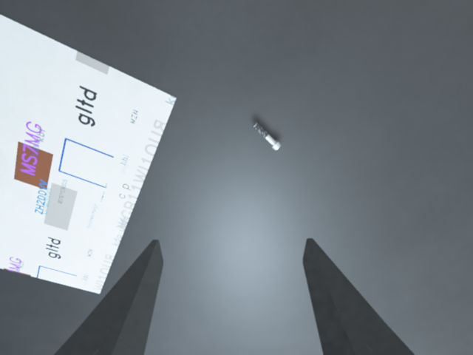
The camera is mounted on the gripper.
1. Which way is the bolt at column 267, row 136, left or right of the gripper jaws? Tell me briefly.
Right for the bolt at column 267, row 136.
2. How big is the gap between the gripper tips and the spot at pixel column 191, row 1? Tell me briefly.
It measures 5.2 inches.
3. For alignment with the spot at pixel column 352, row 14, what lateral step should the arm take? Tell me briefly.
Maybe 2.6 inches to the right.
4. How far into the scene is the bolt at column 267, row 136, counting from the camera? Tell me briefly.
7.0 inches from the camera.
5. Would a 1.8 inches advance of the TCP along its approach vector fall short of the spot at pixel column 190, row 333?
Yes
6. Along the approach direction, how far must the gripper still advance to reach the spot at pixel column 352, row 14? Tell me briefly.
It's 3.1 inches.
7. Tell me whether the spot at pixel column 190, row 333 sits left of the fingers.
Yes
